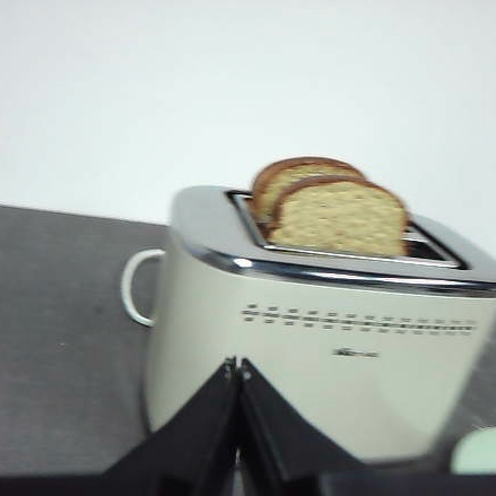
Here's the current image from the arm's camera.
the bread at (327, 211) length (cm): 10
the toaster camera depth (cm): 34
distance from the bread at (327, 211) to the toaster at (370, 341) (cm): 9
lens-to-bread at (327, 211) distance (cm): 35
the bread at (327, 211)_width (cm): 5
